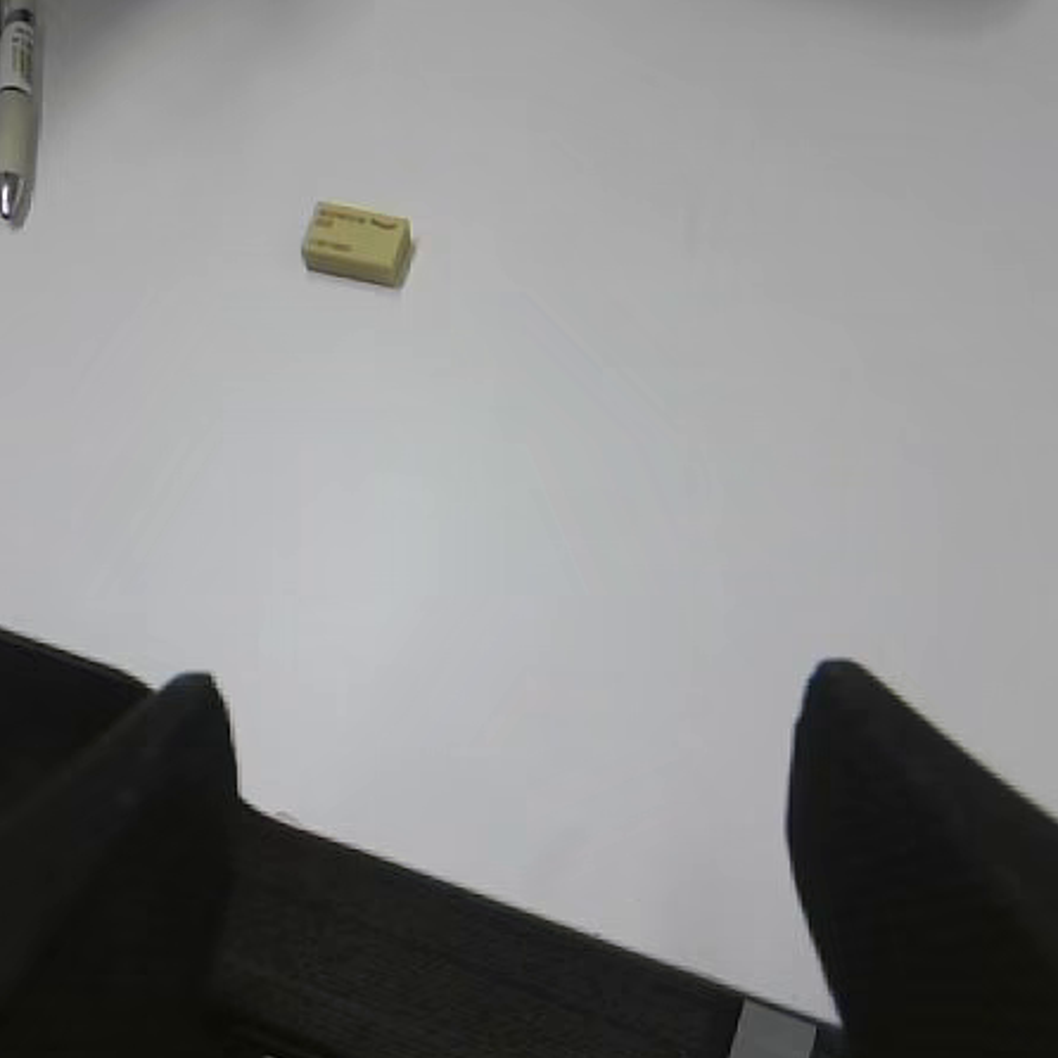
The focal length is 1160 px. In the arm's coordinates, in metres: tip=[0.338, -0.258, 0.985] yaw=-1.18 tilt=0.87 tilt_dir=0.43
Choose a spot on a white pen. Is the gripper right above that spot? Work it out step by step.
White pen: pixel (22, 160)
Going straight down, the gripper lands at: (552, 1028)
Gap right in the picture ≈ -0.172 m
Gap up in the picture ≈ 0.257 m
Picture right, in the arm's axes = (cos(yaw), sin(yaw)) = (cos(-1.18), sin(-1.18)) = (0.381, -0.925)
Picture up, in the arm's axes = (-sin(yaw), cos(yaw)) = (0.925, 0.381)
Move = gap right * picture right + gap up * picture up = -0.172 * (0.381, -0.925) + 0.257 * (0.925, 0.381) = (0.172, 0.257) m
Target = tip + move = (0.338, -0.258) + (0.172, 0.257) = (0.510, -0.001) m
Distance to move = sqrt(0.172^2 + 0.257^2) = 0.309 m
Lined up (within 0.02 m)? 0.309 >= 0.02, so no
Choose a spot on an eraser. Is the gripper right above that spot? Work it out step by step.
Eraser: pixel (354, 243)
Going straight down, the gripper lands at: (552, 1028)
Gap right in the picture ≈ -0.056 m
Gap up in the picture ≈ 0.215 m
Picture right, in the arm's axes = (cos(yaw), sin(yaw)) = (cos(-1.18), sin(-1.18)) = (0.381, -0.925)
Picture up, in the arm's axes = (-sin(yaw), cos(yaw)) = (0.925, 0.381)
Move = gap right * picture right + gap up * picture up = -0.056 * (0.381, -0.925) + 0.215 * (0.925, 0.381) = (0.178, 0.134) m
Target = tip + move = (0.338, -0.258) + (0.178, 0.134) = (0.516, -0.124) m
Distance to move = sqrt(0.178^2 + 0.134^2) = 0.223 m
Lined up (within 0.02 m)? 0.223 >= 0.02, so no
